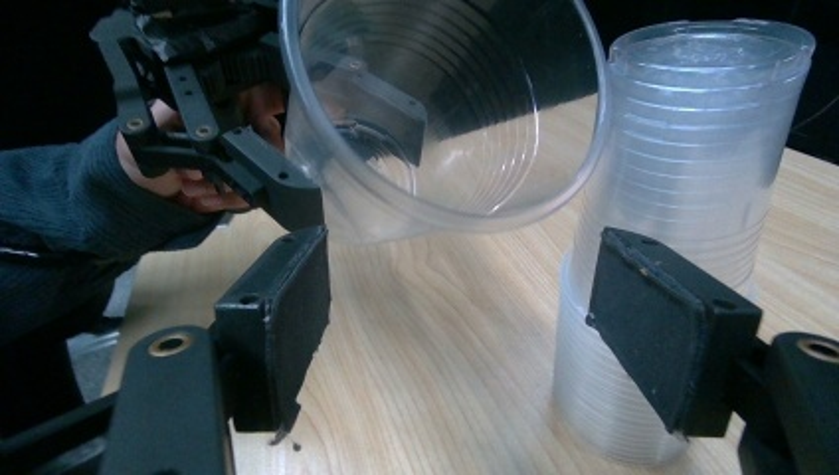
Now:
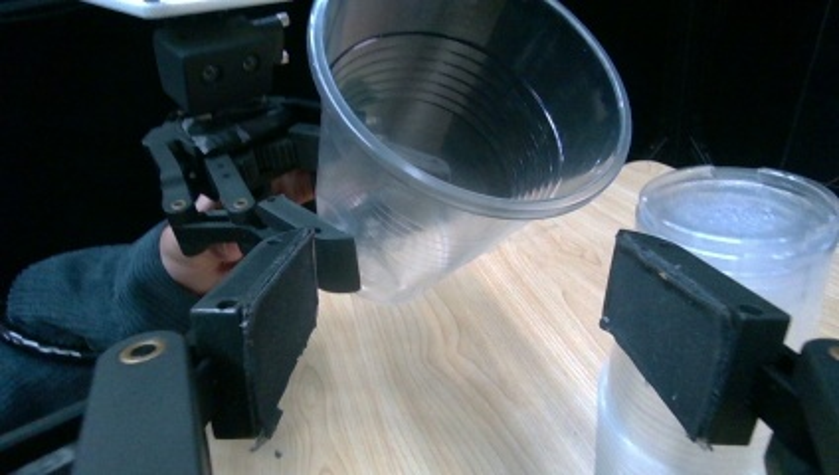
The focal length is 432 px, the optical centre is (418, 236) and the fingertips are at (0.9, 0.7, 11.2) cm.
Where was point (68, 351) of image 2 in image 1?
[23, 251]
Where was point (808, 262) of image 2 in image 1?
[774, 94]
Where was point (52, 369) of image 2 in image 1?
[7, 269]
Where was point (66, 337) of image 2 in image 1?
[20, 236]
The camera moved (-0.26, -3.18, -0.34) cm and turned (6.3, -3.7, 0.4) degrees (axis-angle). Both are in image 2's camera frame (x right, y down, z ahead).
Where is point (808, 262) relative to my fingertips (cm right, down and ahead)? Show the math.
Match in image 1: (774, 94)
Lens distortion: small
Corrected for the turn = (774, 94) rotated by (-6.3, 3.7, -0.4) degrees = (810, 136)
Shift in y = 136 - 262 = -126 px
Pixels from centre = 136 - 236 = -100 px
Depth = (focal length * move down - pixels from centre * move ahead) / shift = (432 * (-3.18) - (-100) * (-0.34)) / (-126) = (-1373.76 - 34) / (-126) = -1407.76 / (-126) = 11.2 cm
Right of the camera = (x - centre x) * depth / focal length = (808 - 418) * 11.2 / 432 = 10.1 cm
Down from the camera = (y - centre y) * depth / focal length = (262 - 236) * 11.2 / 432 = 0.7 cm
Offset = (right, down, depth) - fingertips = (10.1, 0.7, 11.2) - (0.9, 0.7, 11.2) = (9.2, 0.0, 0.0) cm
Would the fingertips close on that exact spot? no
